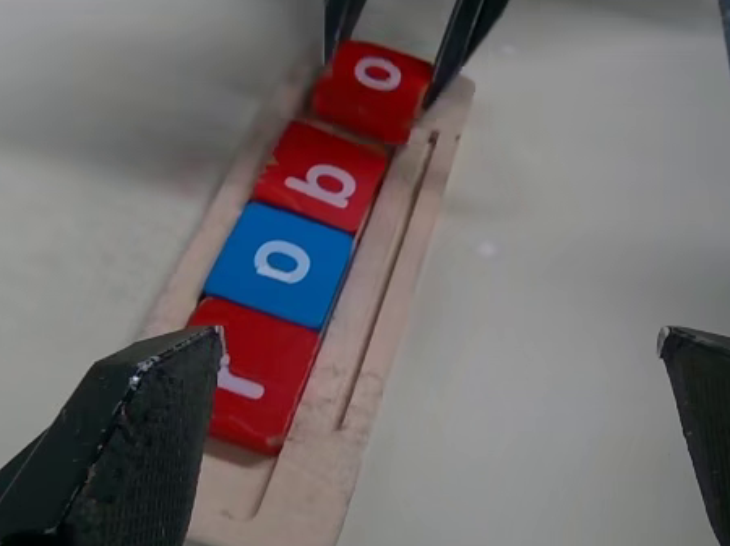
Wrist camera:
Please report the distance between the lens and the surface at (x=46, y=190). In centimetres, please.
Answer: ~17.5 cm
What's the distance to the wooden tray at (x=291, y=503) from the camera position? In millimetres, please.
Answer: ~138 mm
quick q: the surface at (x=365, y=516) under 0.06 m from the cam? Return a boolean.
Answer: false
